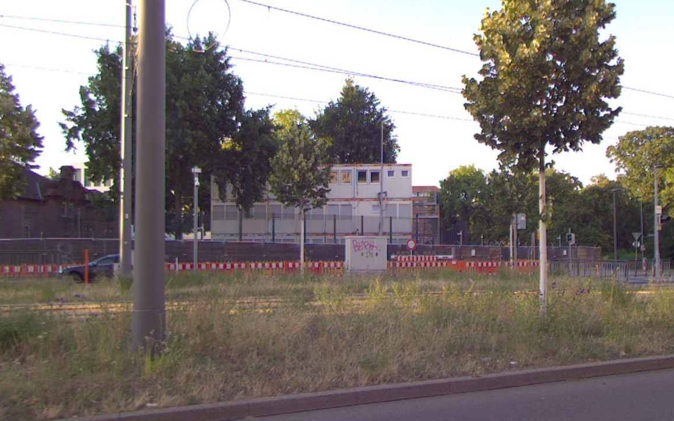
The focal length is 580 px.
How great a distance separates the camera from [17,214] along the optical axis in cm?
5530

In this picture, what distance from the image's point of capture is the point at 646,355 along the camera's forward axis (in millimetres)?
6592

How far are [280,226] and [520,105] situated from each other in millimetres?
41187

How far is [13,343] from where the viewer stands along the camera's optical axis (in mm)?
7314

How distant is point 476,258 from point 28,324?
3350 centimetres

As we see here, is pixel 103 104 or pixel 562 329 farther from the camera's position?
pixel 103 104

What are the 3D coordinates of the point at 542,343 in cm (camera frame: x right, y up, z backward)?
(263, -163, -711)

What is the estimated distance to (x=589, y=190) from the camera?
54.5 m

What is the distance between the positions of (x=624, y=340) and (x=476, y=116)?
3.76m

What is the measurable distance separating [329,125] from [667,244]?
43.5 metres

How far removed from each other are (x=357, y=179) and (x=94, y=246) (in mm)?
22000

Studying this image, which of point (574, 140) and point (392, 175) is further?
point (392, 175)

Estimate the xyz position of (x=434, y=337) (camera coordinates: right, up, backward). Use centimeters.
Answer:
(125, -157, -724)

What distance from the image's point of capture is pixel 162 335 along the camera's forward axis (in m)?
7.44

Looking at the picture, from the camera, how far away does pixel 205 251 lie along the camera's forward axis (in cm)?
3604

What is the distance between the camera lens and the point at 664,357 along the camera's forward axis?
6710 mm

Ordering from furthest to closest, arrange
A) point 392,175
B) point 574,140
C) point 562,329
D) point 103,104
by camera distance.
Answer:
1. point 392,175
2. point 103,104
3. point 574,140
4. point 562,329

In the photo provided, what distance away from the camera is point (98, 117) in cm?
4125

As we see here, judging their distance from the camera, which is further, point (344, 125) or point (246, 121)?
point (344, 125)

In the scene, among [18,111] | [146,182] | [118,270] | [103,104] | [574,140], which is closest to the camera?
[146,182]

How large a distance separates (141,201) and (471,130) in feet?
16.7

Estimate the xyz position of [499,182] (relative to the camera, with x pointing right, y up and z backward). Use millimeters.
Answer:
(7374, 1233, -25823)

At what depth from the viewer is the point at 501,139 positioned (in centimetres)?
889
